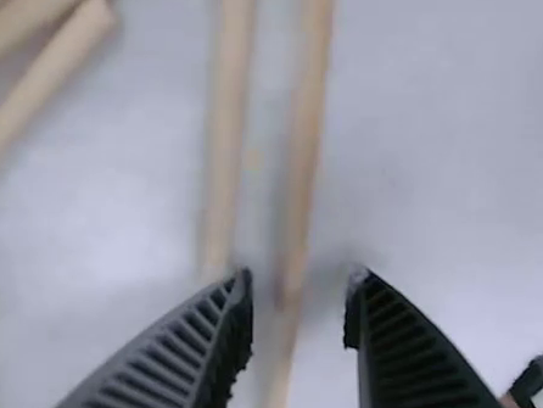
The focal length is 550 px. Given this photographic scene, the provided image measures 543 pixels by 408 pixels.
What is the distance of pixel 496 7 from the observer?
103 millimetres

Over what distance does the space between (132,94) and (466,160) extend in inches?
2.84

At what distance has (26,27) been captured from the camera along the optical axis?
0.09m

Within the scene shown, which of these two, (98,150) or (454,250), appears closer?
(98,150)

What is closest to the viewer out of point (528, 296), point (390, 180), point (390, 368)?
point (390, 368)

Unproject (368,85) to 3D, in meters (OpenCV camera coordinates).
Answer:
(0.019, -0.024, 0.109)

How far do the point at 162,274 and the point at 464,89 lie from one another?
0.08 metres

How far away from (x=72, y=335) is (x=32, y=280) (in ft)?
0.06

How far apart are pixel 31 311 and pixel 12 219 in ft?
0.08

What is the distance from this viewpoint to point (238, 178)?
116 mm

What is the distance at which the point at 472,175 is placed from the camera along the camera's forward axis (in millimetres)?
123

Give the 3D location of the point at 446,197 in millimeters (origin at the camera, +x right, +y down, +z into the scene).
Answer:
(40, -1, 125)

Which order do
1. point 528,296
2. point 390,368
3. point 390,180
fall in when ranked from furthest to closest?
1. point 528,296
2. point 390,180
3. point 390,368

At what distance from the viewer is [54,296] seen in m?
0.13

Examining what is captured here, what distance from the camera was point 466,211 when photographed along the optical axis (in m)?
0.13

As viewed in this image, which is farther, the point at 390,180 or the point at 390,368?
the point at 390,180

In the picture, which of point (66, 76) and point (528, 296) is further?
point (528, 296)

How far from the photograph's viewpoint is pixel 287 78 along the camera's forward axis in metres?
0.11

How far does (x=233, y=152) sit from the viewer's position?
0.369 ft

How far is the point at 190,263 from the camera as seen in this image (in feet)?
0.41

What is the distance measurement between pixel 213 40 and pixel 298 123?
0.02 meters

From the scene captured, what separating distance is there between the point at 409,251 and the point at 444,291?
0.059 ft

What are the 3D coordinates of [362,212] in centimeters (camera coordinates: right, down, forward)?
(2.1, 0.2, 12.4)
